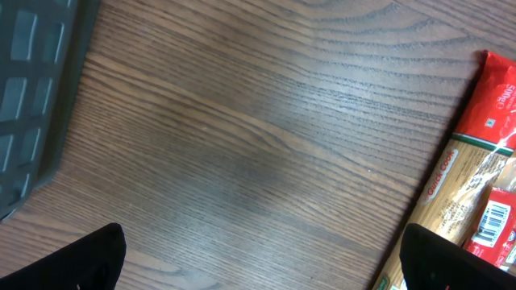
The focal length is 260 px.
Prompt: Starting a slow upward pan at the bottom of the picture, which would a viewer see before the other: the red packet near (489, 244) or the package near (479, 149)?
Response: The red packet

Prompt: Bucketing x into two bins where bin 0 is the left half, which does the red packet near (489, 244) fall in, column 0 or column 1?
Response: Column 1

